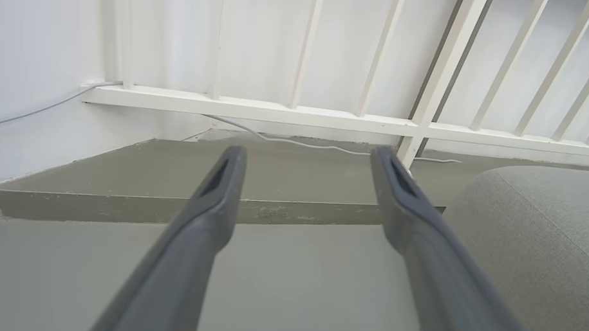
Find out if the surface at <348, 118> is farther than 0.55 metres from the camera yep
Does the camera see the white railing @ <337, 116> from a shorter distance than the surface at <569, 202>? nope
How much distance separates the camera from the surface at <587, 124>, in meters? 1.104 metres
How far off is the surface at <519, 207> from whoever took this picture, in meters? 0.541 metres
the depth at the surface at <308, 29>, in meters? 0.678 metres
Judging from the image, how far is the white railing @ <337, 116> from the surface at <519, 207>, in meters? 0.438 metres
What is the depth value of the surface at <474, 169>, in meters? 1.120 metres
